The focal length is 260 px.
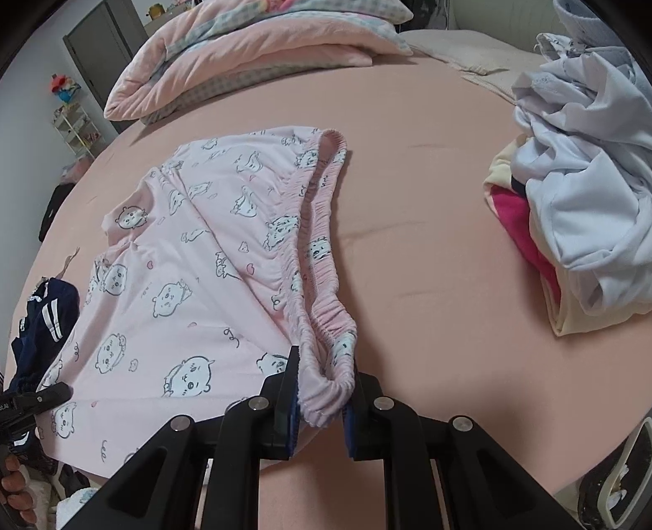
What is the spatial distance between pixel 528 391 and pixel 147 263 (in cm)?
33.0

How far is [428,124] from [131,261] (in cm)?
38.3

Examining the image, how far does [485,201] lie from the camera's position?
189mm

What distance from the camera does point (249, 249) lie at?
18.8 cm

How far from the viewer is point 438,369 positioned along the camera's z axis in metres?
0.130

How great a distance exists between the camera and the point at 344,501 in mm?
97

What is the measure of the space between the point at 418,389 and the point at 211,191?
26.4 cm

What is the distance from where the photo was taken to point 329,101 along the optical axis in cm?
36.0

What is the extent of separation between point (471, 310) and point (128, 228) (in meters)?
0.357

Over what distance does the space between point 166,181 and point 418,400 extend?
377mm

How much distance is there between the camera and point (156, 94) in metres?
0.489

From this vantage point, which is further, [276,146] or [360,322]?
[276,146]

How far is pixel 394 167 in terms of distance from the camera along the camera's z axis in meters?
0.231

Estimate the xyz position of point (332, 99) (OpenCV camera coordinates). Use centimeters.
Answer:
(1.2, -27.6, 36.5)

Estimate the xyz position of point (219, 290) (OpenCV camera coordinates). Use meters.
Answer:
(-0.073, 0.017, 0.166)

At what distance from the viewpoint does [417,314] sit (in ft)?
0.495

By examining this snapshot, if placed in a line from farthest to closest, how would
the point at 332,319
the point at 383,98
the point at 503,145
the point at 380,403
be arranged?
the point at 383,98
the point at 503,145
the point at 332,319
the point at 380,403

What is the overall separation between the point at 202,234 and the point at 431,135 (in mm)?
265

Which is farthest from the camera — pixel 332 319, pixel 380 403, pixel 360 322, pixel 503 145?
pixel 503 145

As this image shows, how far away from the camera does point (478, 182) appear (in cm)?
20.3

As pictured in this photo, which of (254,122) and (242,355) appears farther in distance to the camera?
(254,122)

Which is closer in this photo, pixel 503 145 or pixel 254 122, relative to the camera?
pixel 503 145

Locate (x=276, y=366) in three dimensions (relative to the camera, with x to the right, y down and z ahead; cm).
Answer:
(-2.6, 5.4, 12.9)
